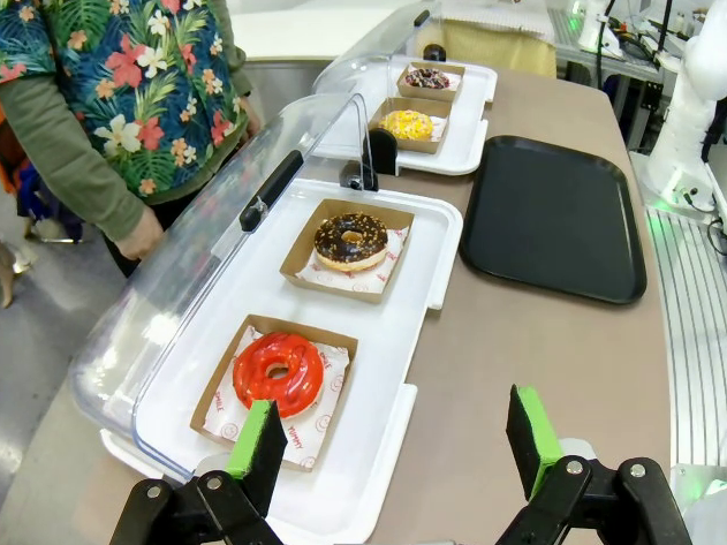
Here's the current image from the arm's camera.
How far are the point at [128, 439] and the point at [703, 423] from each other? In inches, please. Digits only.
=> 28.7
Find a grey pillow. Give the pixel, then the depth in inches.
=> grey pillow not visible
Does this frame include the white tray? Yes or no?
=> yes
